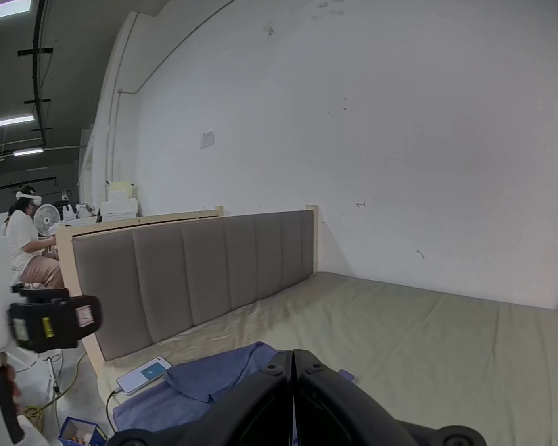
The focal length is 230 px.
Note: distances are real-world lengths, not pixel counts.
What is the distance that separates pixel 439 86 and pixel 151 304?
1.478 metres

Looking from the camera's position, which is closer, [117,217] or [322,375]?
[322,375]

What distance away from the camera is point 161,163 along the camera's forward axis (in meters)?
3.035

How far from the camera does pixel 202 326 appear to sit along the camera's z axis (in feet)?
2.307

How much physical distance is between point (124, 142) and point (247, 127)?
321.6 cm

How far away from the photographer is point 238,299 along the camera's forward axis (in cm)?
81.9

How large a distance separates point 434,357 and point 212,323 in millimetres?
733

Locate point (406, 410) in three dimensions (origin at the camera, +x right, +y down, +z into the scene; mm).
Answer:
(262, 384, 315)

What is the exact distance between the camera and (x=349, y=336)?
651 millimetres

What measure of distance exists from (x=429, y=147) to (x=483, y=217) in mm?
408

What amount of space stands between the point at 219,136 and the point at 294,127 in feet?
2.891

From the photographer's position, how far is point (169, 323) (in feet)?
2.014

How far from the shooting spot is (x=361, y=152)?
1.141 m

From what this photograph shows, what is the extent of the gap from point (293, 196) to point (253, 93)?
96.2 centimetres

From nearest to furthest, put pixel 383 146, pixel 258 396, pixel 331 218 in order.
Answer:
pixel 258 396 → pixel 383 146 → pixel 331 218

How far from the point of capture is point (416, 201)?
0.960 m

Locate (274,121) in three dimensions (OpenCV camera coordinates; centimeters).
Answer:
(-4.3, -73.1, 155.6)

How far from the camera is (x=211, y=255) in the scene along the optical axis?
0.739 metres

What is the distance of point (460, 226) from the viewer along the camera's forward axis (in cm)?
81.7

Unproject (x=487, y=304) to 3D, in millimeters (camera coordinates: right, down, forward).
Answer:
(952, 338, 702)

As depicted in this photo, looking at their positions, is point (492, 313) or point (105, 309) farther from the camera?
point (492, 313)

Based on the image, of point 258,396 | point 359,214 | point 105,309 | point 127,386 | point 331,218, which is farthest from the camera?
point 331,218

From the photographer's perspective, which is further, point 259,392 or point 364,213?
point 364,213
